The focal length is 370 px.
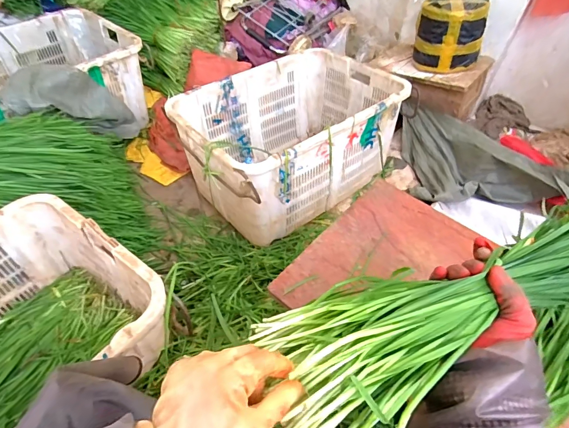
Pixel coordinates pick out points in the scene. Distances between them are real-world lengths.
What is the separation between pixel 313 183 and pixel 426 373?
0.794 metres

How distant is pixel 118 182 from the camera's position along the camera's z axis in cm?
115.0

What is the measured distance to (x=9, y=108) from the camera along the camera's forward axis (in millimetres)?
1081

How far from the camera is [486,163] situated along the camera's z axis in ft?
4.310

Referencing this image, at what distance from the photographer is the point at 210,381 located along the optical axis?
28.7cm

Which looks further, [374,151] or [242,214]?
[374,151]

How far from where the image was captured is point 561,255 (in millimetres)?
380

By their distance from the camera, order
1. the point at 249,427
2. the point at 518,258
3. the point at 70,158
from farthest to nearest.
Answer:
the point at 70,158
the point at 518,258
the point at 249,427

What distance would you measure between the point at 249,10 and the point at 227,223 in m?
1.068

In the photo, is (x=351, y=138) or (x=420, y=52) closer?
(x=351, y=138)

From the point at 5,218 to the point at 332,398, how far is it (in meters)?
0.798

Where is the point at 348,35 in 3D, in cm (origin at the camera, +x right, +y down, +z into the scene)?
(30.0, -83.4, 173.4)

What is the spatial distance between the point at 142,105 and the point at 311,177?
0.871 meters

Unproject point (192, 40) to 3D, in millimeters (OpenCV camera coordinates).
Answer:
(-420, -795, 1694)

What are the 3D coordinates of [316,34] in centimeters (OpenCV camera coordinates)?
(15.1, -85.3, 175.9)

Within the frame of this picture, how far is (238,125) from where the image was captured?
1.364m

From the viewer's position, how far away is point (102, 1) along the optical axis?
1.743m

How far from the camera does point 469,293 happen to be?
1.220 feet

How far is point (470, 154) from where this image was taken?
53.55 inches

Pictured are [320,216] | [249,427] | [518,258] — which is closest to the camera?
[249,427]

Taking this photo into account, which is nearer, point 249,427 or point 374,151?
point 249,427

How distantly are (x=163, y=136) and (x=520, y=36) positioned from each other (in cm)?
158.1

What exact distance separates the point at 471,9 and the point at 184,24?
1179mm
